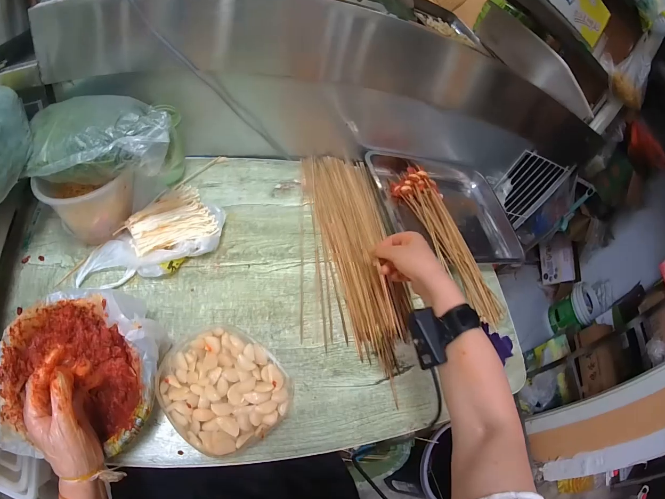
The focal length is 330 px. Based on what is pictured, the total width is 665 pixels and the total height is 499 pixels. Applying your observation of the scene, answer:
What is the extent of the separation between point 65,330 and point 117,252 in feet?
0.510

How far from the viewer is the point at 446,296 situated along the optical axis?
387 millimetres

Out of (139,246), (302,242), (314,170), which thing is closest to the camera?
(139,246)

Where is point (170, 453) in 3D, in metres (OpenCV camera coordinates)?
(-0.190, 0.254, 0.312)

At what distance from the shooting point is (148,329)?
326 mm

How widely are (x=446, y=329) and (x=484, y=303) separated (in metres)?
0.205

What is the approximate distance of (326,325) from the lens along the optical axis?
1.614 ft

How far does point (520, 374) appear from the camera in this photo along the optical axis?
0.574 m

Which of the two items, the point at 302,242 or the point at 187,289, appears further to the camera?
the point at 302,242

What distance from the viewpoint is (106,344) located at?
1.043 ft

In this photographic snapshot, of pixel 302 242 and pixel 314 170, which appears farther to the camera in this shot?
pixel 314 170

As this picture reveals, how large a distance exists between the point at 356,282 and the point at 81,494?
486 millimetres

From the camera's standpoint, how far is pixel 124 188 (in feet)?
1.262

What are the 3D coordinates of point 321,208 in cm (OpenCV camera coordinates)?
(-2.0, -7.6, 61.1)

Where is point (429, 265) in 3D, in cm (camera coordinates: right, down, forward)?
(12.8, 2.0, 41.7)

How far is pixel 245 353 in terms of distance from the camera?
0.355 meters

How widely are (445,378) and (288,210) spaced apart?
0.394m

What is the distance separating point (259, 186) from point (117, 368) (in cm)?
40.7

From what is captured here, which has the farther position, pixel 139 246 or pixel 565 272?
pixel 565 272

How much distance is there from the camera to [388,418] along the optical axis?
0.444 meters

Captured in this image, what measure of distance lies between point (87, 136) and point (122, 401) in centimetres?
33.5

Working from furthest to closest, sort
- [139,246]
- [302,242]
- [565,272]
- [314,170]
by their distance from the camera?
[565,272] > [314,170] > [302,242] > [139,246]

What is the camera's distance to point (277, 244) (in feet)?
1.779
